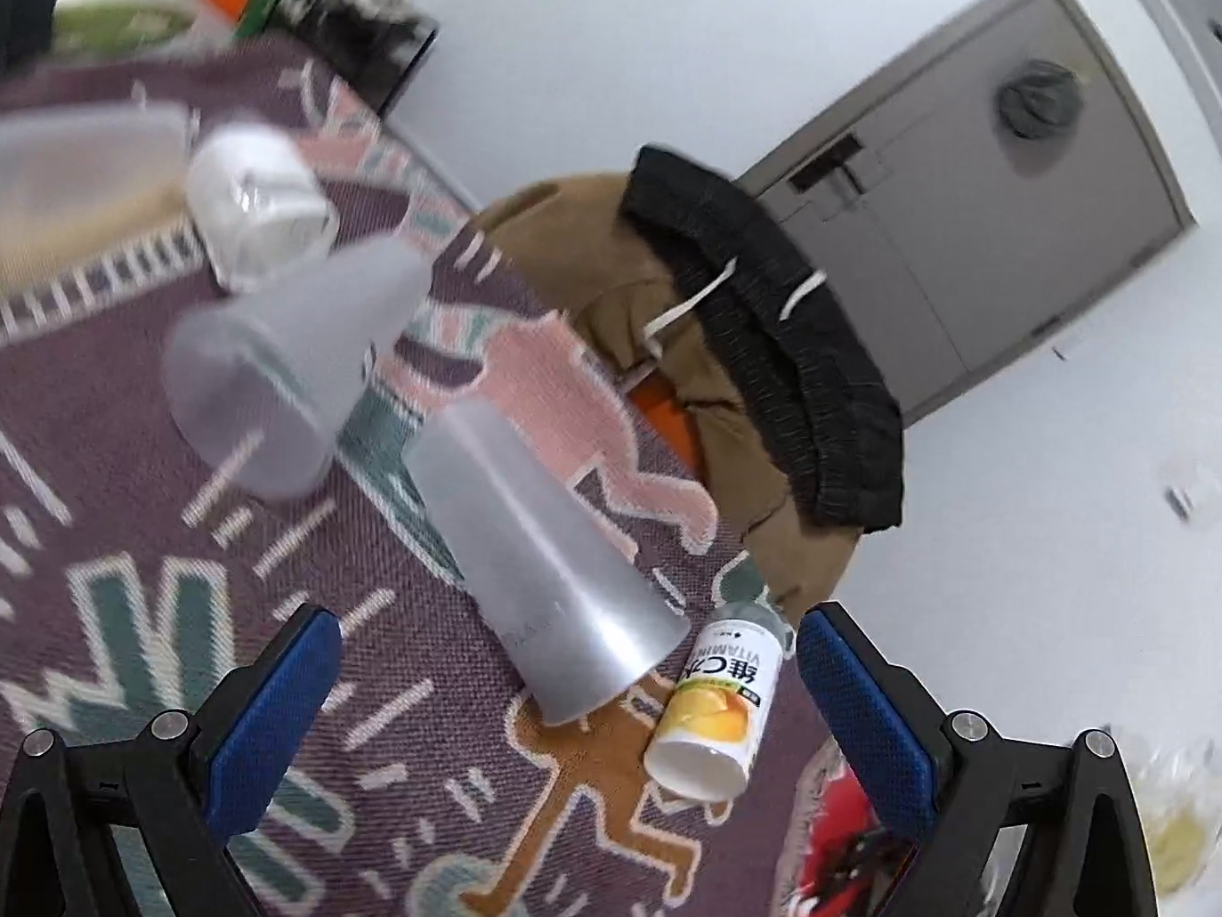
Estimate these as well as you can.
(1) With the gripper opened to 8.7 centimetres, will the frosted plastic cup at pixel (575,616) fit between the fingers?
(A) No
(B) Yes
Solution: B
